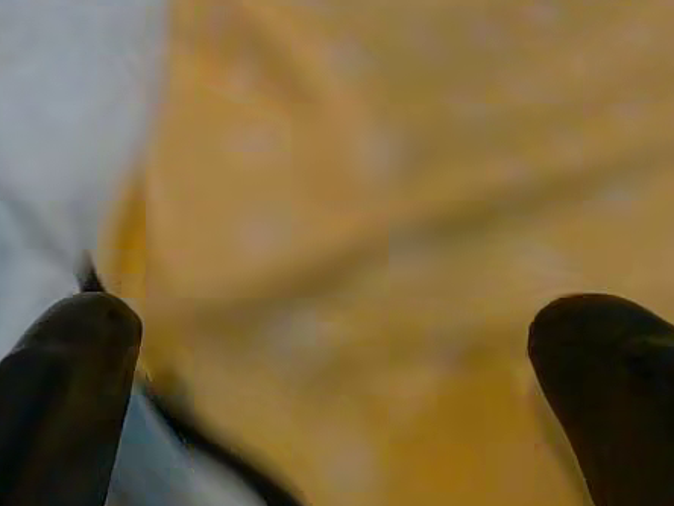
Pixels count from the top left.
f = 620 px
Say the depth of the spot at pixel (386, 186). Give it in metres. 0.146 m
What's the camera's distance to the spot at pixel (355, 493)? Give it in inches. 4.3 in
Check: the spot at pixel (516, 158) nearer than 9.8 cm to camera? no
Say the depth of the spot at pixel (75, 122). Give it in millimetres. 187 mm
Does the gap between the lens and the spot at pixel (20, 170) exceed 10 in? no
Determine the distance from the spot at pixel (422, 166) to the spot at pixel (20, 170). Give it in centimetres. 11.8 cm
